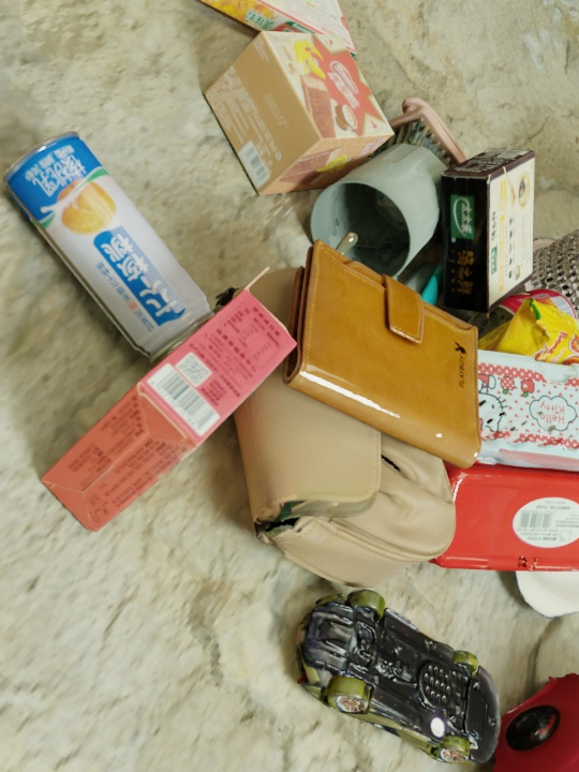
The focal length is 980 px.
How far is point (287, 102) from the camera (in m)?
0.72
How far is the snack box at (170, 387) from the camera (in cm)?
53.5
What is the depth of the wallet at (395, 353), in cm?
59.4
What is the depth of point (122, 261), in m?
0.56
